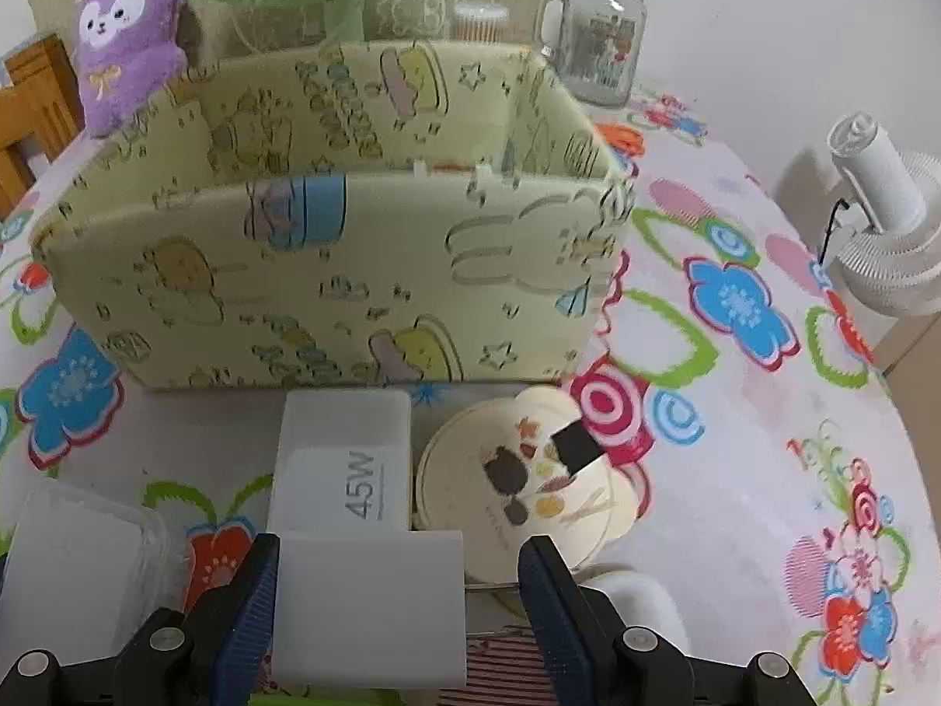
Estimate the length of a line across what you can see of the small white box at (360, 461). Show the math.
Real size ≈ 4.5 cm
Edge pixels: (277, 461), (410, 461)
Size in the image = 410 − 277 = 133 px
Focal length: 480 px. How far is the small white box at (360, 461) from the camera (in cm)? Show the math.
Depth = focal length × real size ÷ size in the image = 480 × 4.5 ÷ 133 = 16.2 cm
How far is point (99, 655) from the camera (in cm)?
9.7
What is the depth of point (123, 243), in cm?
11.9
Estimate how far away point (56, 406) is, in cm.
20.5
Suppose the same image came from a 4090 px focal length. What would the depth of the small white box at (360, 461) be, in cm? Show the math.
Depth = focal length × real size ÷ size in the image = 4090 × 4.5 ÷ 133 = 138.4 cm
